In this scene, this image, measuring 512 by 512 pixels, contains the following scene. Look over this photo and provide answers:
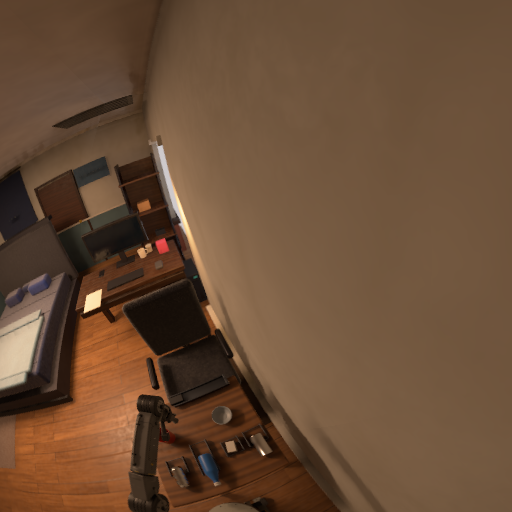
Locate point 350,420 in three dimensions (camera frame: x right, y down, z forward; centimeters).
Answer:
(21.9, 38.1, 38.9)

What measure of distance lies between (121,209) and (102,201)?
0.447 meters

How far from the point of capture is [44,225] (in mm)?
2509

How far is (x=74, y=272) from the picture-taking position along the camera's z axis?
312.9 centimetres

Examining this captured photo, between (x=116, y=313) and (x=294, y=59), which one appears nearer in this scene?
(x=294, y=59)

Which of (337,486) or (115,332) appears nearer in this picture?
(337,486)

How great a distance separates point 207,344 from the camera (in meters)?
1.662

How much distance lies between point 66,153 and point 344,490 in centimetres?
554.7

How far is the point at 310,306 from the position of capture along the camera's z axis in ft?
1.284

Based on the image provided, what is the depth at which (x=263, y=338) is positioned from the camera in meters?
0.816

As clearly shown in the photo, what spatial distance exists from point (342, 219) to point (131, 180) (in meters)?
3.121

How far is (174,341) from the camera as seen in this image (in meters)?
1.554

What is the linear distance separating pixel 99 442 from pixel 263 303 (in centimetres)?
238.1

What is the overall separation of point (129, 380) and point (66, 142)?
13.533 ft

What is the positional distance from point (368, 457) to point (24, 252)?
484.8 centimetres

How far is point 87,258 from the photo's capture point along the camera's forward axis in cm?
384.5

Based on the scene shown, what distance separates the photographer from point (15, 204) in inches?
97.54

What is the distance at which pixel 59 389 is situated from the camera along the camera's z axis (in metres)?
1.479

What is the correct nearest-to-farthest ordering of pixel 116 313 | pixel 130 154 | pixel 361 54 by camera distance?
pixel 361 54
pixel 116 313
pixel 130 154

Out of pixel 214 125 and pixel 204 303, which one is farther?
pixel 204 303

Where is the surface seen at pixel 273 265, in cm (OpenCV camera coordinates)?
(3.7, 2.0, 47.6)

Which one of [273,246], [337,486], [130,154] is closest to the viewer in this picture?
[273,246]

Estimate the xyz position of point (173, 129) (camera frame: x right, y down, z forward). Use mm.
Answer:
(-417, -639, 955)
